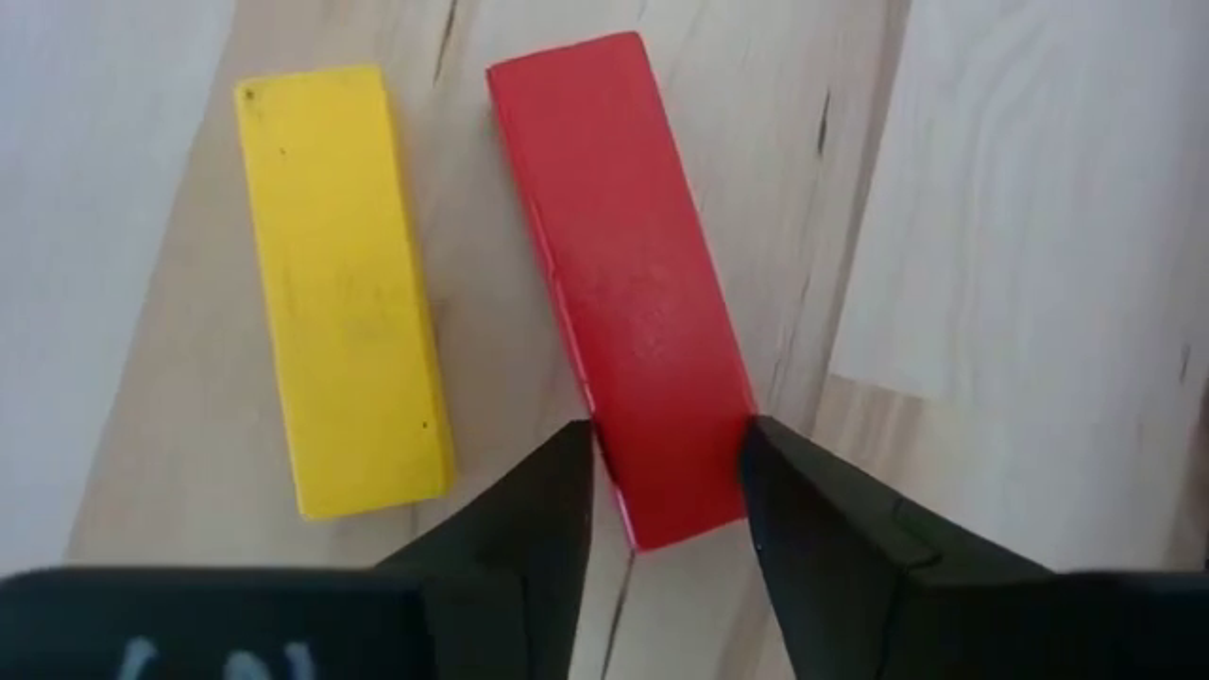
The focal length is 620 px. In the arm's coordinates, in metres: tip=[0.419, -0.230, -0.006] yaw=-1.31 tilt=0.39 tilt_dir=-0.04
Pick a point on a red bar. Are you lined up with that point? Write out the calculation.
Red bar: at (633, 284)
Where the gripper would land: (669, 447)
Gap right in the image ≈ -0.008 m
Gap up in the image ≈ 0.027 m
Image right, in the arm's axes = (cos(yaw), sin(yaw)) = (cos(-1.31), sin(-1.31)) = (0.258, -0.966)
Image up, in the arm's axes = (-sin(yaw), cos(yaw)) = (0.966, 0.258)
Move = gap right × image right + gap up × image up = -0.008 × (0.258, -0.966) + 0.027 × (0.966, 0.258) = (0.024, 0.015) m
Goal = tip + move = (0.419, -0.230) + (0.024, 0.015) = (0.443, -0.215) m
Length of the move = √(0.024² + 0.015²) = 0.028 m
Lined up (within 0.02 m)? 0.028 ≥ 0.02, so no
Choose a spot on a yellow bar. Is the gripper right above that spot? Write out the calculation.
Yellow bar: at (342, 284)
Where the gripper would land: (669, 447)
Gap right in the image ≈ -0.052 m
Gap up in the image ≈ 0.027 m
Image right, in the arm's axes = (cos(yaw), sin(yaw)) = (cos(-1.31), sin(-1.31)) = (0.258, -0.966)
Image up, in the arm's axes = (-sin(yaw), cos(yaw)) = (0.966, 0.258)
Move = gap right × image right + gap up × image up = -0.052 × (0.258, -0.966) + 0.027 × (0.966, 0.258) = (0.013, 0.057) m
Goal = tip + move = (0.419, -0.230) + (0.013, 0.057) = (0.432, -0.173) m
Length of the move = √(0.013² + 0.057²) = 0.058 m
Lined up (within 0.02 m)? 0.058 ≥ 0.02, so no
